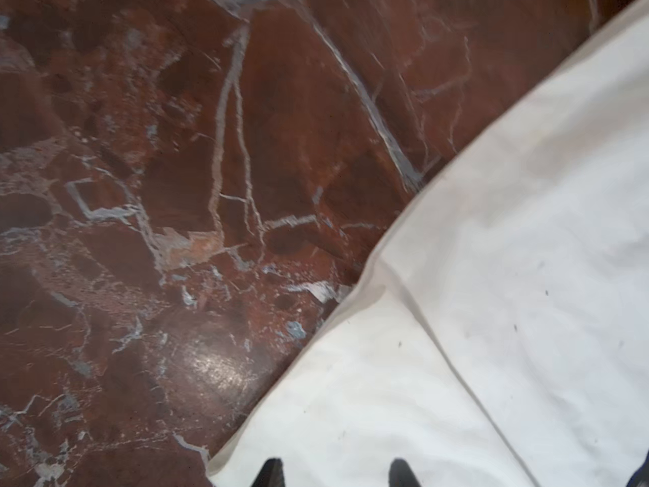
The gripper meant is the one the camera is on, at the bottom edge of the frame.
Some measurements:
[request] If the hand keeps moving straight where it points, how far until the fingertips are level with the cloth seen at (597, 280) (centimetres)? Number only.
[reply] 9.8
[request] As the gripper's camera sees it, which way, up or down, to aim at the cloth?
[reply] up
[request] Give me the side offset to the cloth, measured from the fingertips. Answer in centimetres.
[reply] right by 13.7
